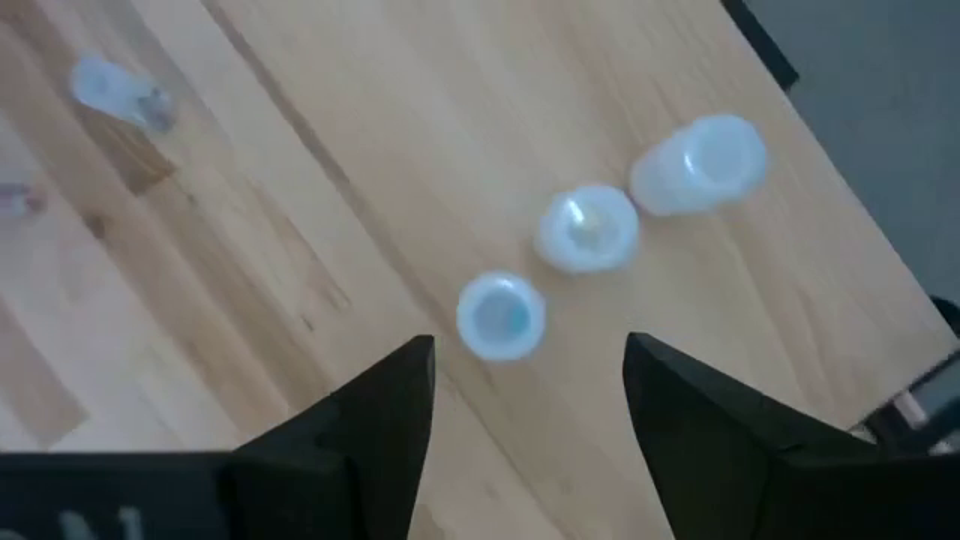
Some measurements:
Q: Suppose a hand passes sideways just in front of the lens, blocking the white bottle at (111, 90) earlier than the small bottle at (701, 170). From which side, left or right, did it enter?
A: Left.
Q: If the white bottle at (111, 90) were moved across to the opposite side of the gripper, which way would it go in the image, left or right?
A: Right.
